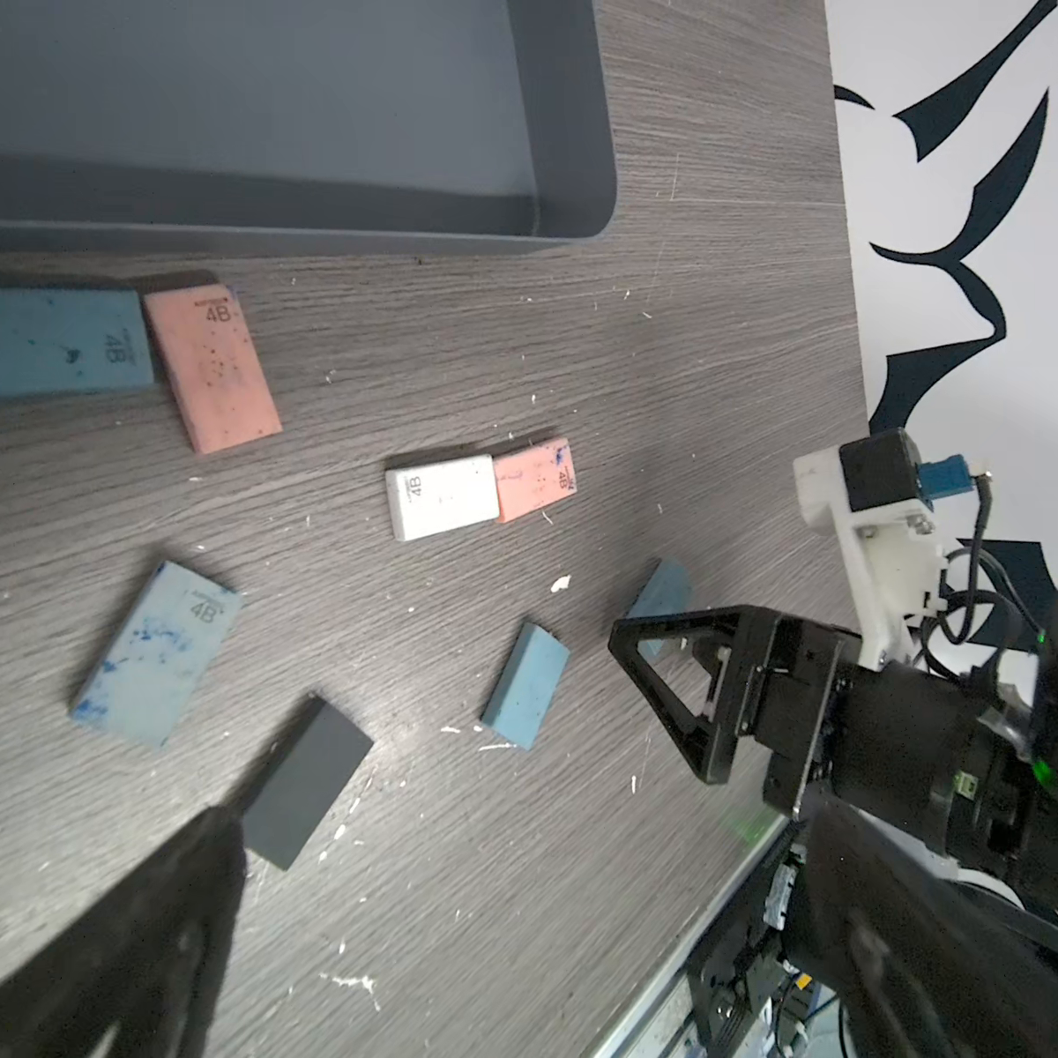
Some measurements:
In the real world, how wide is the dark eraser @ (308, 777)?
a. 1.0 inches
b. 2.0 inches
a
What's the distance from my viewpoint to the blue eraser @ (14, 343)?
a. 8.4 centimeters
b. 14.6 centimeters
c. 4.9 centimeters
b
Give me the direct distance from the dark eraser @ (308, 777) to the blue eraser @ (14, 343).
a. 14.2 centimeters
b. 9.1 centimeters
a
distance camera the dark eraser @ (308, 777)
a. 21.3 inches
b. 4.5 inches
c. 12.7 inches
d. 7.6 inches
d
